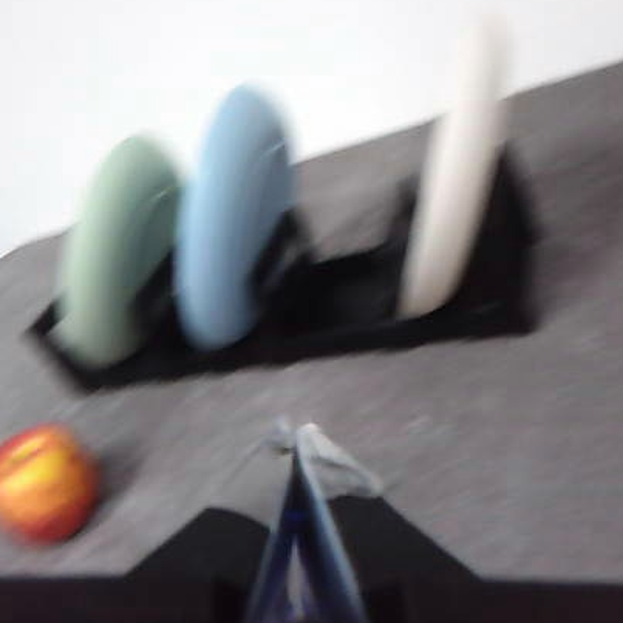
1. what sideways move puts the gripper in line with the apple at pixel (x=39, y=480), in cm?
16.2 cm to the left
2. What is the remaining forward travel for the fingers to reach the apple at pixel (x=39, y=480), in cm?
about 25.7 cm
